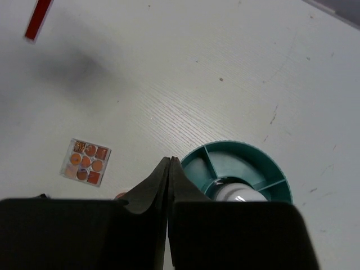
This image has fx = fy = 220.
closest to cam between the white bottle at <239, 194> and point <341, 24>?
the white bottle at <239, 194>
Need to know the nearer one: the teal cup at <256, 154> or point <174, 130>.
the teal cup at <256, 154>
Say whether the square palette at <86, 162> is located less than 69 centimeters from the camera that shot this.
yep
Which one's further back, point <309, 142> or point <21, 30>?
point <21, 30>
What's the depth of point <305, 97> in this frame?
37.2 centimeters
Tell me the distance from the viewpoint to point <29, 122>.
39.6 centimeters
